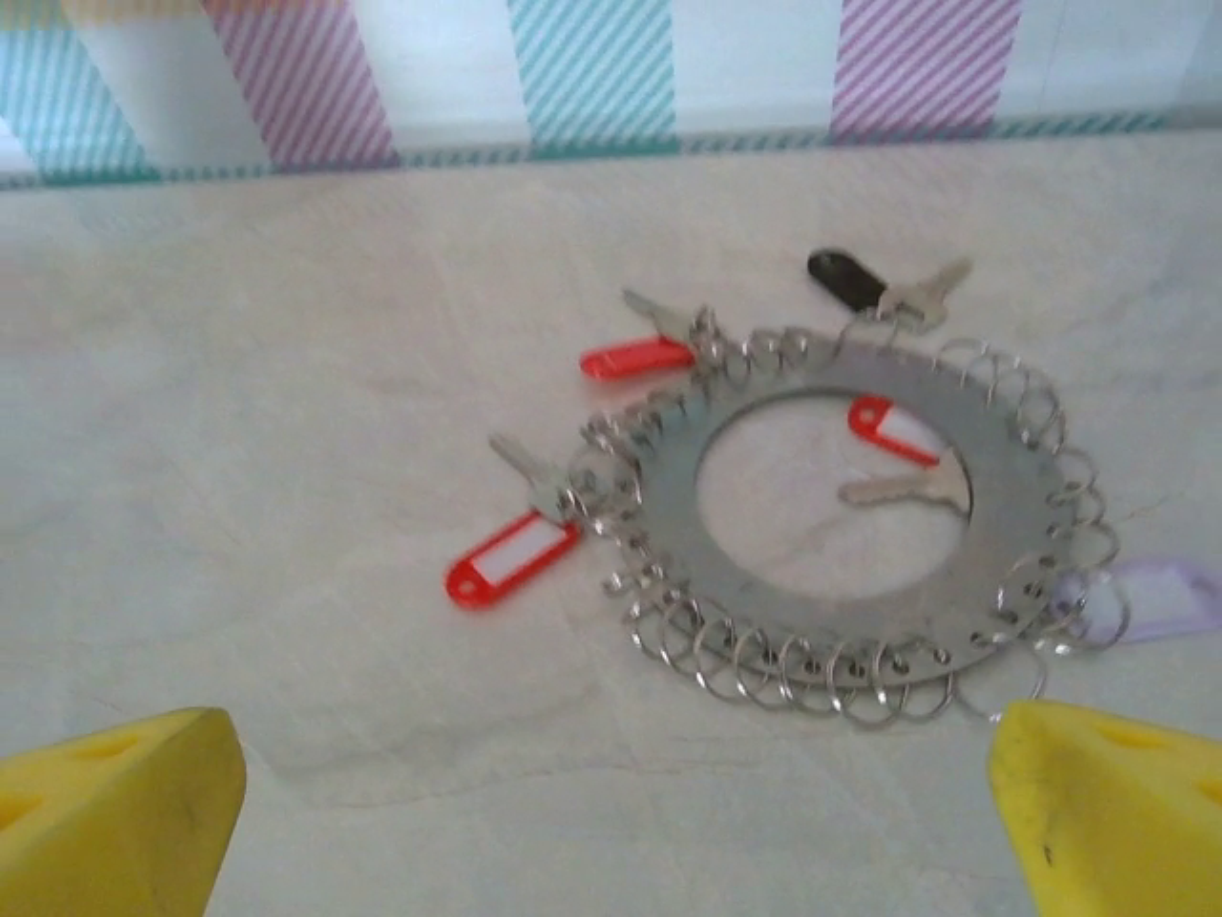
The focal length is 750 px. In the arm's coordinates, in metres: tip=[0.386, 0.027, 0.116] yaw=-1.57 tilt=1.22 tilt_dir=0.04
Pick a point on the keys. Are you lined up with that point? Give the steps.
Keys: at (512, 558)
Spot straight below the gripper: below the picture
Offset right in the picture ≈ -0.041 m
Offset up in the picture ≈ 0.105 m
Picture right, in the arm's axes = (cos(yaw), sin(yaw)) = (cos(-1.57), sin(-1.57)) = (0.001, -1.000)
Picture up, in the arm's axes = (-sin(yaw), cos(yaw)) = (1.000, 0.001)
Move = offset right × picture right + offset up × picture up = -0.041 × (0.001, -1.000) + 0.105 × (1.000, 0.001) = (0.105, 0.041) m
Goal = tip + move = (0.386, 0.027) + (0.105, 0.041) = (0.491, 0.068) m
Length of the move = √(0.105² + 0.041²) = 0.113 m
Lined up (within 0.02 m)? 0.113 ≥ 0.02, so no
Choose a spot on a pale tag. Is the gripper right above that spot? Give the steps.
Pale tag: at (1169, 598)
Spot straight below the gripper: below the picture
Offset right in the picture ≈ 0.147 m
Offset up in the picture ≈ 0.077 m
Picture right, in the arm's axes = (cos(yaw), sin(yaw)) = (cos(-1.57), sin(-1.57)) = (0.001, -1.000)
Picture up, in the arm's axes = (-sin(yaw), cos(yaw)) = (1.000, 0.001)
Move = offset right × picture right + offset up × picture up = 0.147 × (0.001, -1.000) + 0.077 × (1.000, 0.001) = (0.077, -0.147) m
Goal = tip + move = (0.386, 0.027) + (0.077, -0.147) = (0.463, -0.120) m
Length of the move = √(0.077² + (-0.147)²) = 0.166 m
Lined up (within 0.02 m)? 0.166 ≥ 0.02, so no
